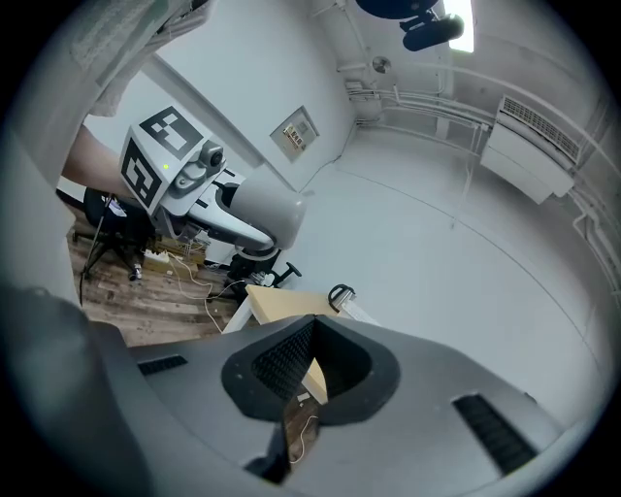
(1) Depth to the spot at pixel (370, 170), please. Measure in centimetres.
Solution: ~170.1 cm
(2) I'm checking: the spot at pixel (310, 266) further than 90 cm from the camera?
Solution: yes
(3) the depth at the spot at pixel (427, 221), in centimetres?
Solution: ~122.7 cm
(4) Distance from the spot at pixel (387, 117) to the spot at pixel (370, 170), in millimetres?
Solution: ~925 mm
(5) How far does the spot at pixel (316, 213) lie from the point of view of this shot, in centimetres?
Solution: ~184.7 cm
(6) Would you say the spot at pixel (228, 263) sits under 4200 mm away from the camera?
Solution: yes
